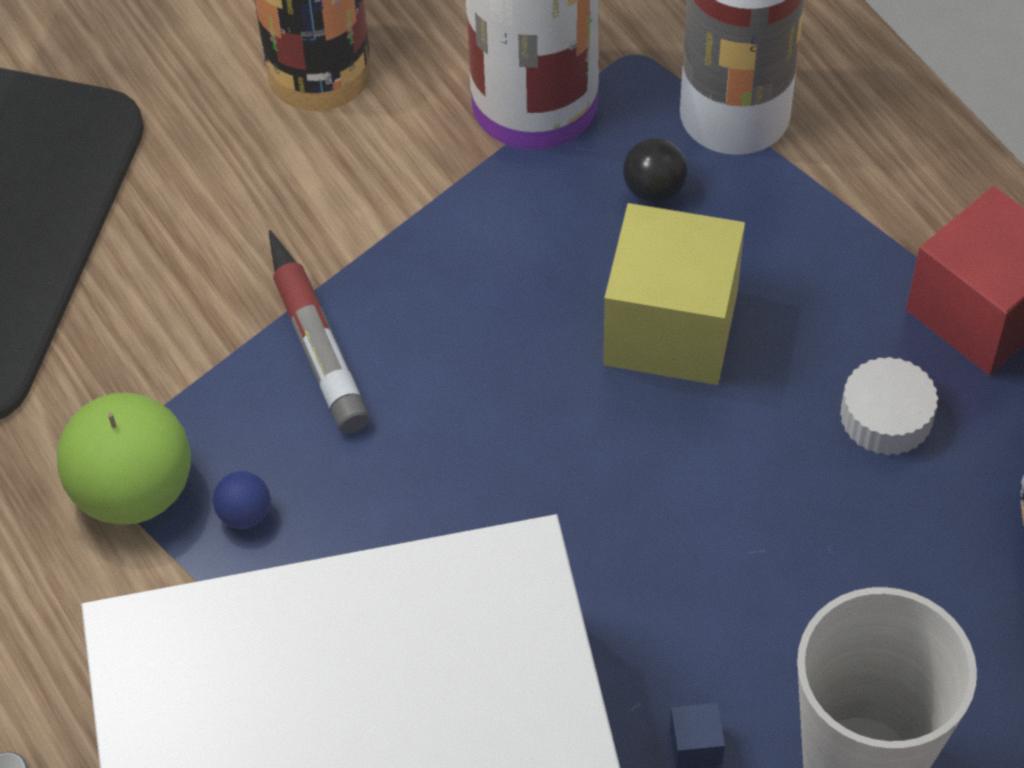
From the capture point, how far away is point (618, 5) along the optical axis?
1309 mm

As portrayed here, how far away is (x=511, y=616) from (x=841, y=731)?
0.492 feet

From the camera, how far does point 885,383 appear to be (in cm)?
114.4

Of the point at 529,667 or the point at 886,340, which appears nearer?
the point at 529,667

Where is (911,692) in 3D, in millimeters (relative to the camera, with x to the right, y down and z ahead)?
(177, 137, 1028)

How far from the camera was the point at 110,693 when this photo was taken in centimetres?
98.3

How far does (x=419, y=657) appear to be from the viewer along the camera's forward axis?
0.99 meters

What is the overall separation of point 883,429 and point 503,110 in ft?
0.89

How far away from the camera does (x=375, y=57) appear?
1.29 meters

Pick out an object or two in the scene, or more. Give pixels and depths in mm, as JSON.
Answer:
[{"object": "cube", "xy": [975, 281], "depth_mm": 1130}, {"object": "marker", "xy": [318, 340], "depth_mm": 1167}]

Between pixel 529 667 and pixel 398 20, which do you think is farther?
pixel 398 20

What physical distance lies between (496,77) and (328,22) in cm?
9.3

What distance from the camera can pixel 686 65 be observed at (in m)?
1.22

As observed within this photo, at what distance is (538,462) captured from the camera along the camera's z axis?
45.06 inches

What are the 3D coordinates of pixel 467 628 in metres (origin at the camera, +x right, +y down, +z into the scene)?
(-0.019, 0.105, 0.997)

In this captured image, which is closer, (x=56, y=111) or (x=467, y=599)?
(x=467, y=599)

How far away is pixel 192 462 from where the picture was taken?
1149 millimetres

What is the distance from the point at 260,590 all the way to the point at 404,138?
1.113 ft
